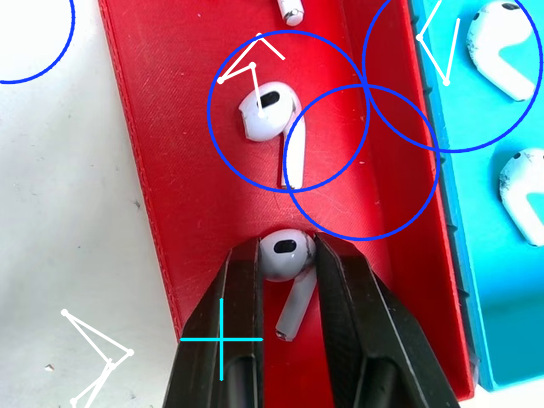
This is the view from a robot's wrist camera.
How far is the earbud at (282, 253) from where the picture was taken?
Roughly 10 cm from the viewpoint.
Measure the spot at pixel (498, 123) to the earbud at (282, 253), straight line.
Straight line: 9 cm.
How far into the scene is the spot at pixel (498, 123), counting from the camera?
The depth is 12 cm.
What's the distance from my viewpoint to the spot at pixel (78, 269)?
It's roughly 11 cm from the lens.
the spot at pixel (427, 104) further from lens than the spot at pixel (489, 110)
No
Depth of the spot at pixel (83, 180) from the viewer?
The camera is 11 cm from the spot at pixel (83, 180).
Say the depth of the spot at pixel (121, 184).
11 cm from the camera.
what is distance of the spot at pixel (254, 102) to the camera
The depth is 10 cm.
